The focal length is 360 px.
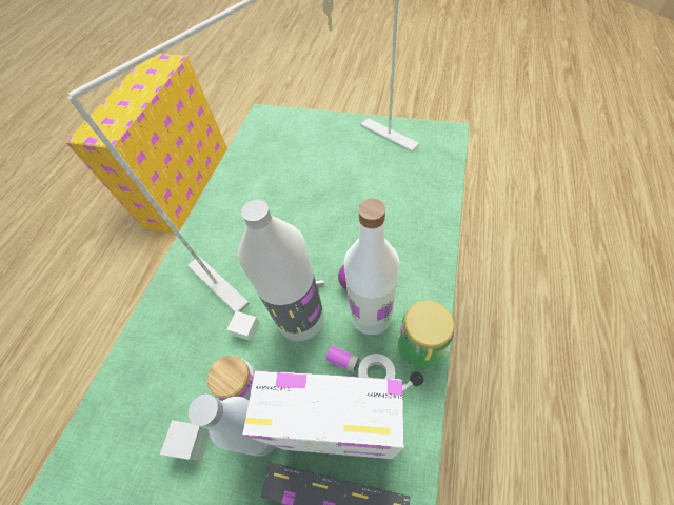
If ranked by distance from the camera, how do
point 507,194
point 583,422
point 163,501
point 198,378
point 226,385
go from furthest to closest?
1. point 507,194
2. point 583,422
3. point 198,378
4. point 163,501
5. point 226,385

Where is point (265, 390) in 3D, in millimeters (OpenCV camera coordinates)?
(-76, 148, 383)

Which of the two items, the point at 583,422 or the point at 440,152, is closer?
the point at 440,152

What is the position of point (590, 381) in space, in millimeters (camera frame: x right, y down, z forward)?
(822, 419, 1161)

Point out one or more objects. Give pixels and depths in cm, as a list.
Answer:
- jar [425, 334]: 51.0 cm
- bottle [226, 424]: 39.1 cm
- block [243, 326]: 62.4 cm

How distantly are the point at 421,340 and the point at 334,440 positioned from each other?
20.5cm

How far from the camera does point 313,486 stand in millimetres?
485

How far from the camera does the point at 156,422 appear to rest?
0.578m

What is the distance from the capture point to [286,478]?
1.616ft

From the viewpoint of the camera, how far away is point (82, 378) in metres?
1.298

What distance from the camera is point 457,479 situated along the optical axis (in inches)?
41.27

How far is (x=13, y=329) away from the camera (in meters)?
1.426

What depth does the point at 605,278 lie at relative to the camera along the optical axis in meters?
1.348

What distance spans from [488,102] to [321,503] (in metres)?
2.048

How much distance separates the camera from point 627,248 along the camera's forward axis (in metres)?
1.407

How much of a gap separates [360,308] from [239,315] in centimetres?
23.0

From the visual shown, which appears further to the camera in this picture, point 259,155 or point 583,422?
point 583,422

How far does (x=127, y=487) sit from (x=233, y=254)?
0.417 m
